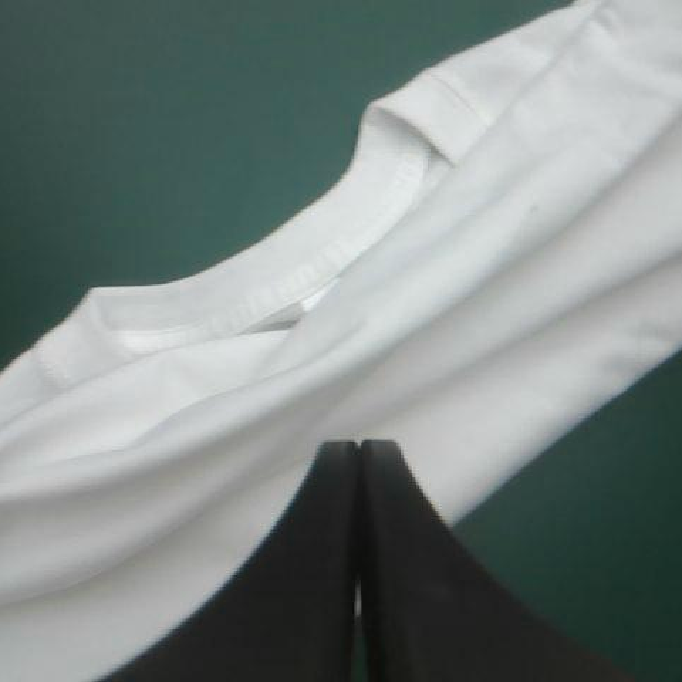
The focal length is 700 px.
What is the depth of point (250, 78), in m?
0.265
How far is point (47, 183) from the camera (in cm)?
25.3
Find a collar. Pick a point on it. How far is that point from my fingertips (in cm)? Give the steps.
Where the fingertips would meet: at (365, 490), depth ≈ 12.0 cm
Collar: at (262, 293), depth ≈ 25.5 cm
Ahead = object depth - fingertip depth = 25.5 - 12.0 = 13.5 cm
Right of the fingertips ≈ -3.6 cm
Down from the fingertips ≈ -3.6 cm
Straight-line distance = sqrt(ahead^2 + right^2 + down^2) = sqrt(13.5^2 + (-3.6)^2 + (-3.6)^2) = 14.4 cm
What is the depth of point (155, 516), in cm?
22.3
